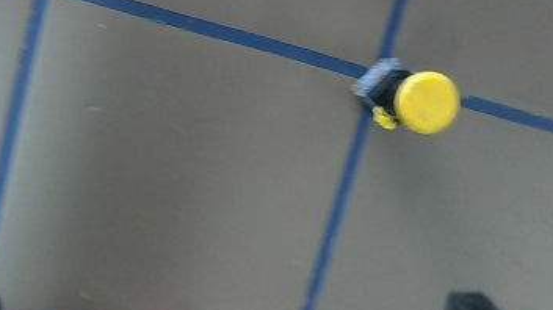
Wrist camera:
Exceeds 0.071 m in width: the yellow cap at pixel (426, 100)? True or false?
false
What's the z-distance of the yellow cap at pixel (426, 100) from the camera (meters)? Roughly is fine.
0.44
